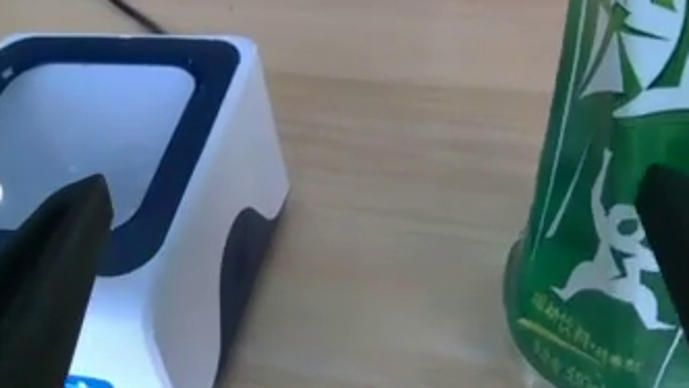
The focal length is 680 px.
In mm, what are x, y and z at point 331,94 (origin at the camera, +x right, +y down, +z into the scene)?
(-6, -45, 312)

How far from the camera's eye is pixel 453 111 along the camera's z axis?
29.5cm

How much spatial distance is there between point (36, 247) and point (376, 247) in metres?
0.150

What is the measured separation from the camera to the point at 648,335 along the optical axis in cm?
14.7

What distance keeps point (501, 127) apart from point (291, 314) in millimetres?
125

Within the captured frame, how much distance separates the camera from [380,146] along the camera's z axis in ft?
0.918

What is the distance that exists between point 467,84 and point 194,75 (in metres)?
0.149

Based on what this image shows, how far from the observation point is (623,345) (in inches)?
5.96

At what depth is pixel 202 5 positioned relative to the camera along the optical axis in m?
0.393

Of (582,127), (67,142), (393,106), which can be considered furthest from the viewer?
(393,106)

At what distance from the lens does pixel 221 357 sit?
0.628 ft

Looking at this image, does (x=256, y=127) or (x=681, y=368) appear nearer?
(x=681, y=368)

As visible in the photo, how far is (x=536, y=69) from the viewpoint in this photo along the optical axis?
12.40 inches

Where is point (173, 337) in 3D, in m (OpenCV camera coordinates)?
(-0.041, 0.035, 0.162)

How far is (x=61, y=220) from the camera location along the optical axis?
0.104 metres

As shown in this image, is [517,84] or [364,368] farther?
[517,84]

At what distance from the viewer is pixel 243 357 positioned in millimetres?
205

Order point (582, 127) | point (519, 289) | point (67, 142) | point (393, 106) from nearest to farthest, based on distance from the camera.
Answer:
point (582, 127) → point (519, 289) → point (67, 142) → point (393, 106)

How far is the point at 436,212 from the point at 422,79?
0.089 metres

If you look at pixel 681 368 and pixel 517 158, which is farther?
pixel 517 158

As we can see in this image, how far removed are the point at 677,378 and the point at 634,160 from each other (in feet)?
0.193

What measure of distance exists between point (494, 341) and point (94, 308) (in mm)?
117

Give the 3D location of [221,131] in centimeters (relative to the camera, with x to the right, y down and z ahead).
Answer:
(-3.4, -1.7, 18.7)
